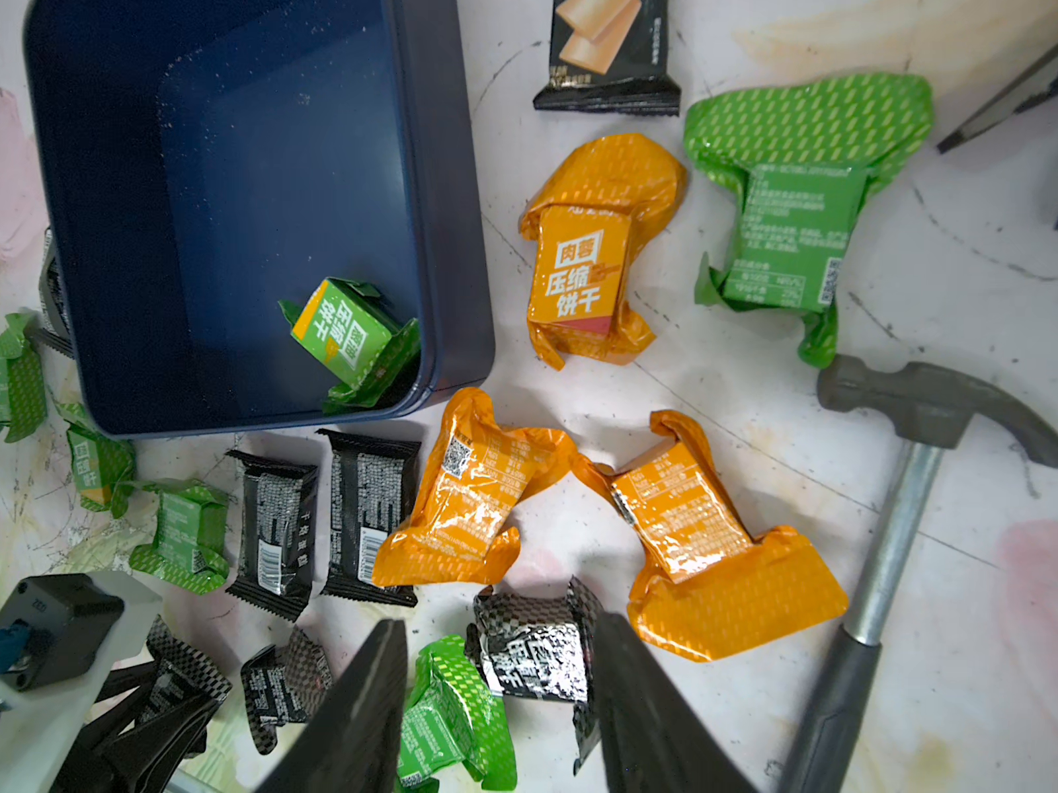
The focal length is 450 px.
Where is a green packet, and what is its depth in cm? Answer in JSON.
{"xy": [808, 147], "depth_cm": 14.5}
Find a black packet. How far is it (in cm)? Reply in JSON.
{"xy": [371, 466], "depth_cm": 20.9}
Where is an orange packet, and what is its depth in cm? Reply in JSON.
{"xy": [610, 199], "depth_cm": 16.2}
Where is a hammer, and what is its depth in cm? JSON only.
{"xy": [927, 398], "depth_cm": 13.5}
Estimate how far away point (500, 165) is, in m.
0.19
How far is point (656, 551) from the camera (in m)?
0.17
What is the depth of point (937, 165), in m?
0.14
